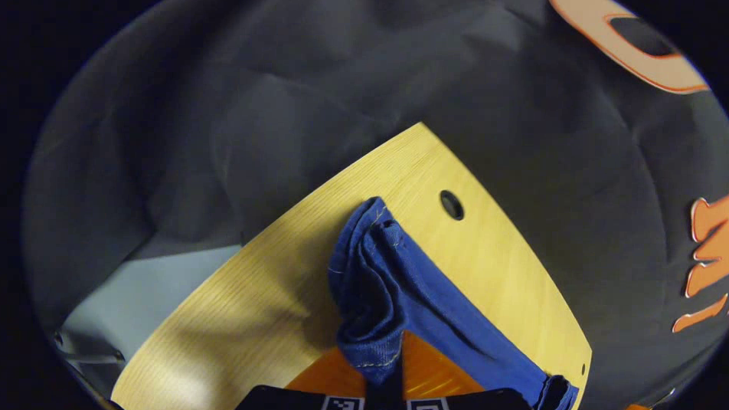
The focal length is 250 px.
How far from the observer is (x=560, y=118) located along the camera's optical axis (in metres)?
0.321

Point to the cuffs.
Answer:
(370,287)

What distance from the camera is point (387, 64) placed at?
446 mm

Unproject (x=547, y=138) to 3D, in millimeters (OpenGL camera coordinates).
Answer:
(349, 161, -363)

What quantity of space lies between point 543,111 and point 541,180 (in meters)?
0.173

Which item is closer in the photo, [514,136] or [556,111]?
[556,111]

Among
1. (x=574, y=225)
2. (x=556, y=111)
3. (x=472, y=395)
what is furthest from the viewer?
(x=574, y=225)

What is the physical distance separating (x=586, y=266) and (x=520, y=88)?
0.526 m

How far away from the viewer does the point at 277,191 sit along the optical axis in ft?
1.954

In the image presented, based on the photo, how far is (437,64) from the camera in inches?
16.03

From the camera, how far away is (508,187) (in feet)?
1.613

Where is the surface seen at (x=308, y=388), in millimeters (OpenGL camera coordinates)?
(-25, -80, -68)

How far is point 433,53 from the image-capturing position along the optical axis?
1.286 ft

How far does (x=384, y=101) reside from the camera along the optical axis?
1.681ft

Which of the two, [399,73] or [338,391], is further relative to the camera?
[399,73]

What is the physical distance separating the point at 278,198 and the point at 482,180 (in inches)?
19.87

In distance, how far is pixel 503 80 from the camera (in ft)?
1.156

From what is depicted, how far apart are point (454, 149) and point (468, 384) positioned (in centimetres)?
53.2
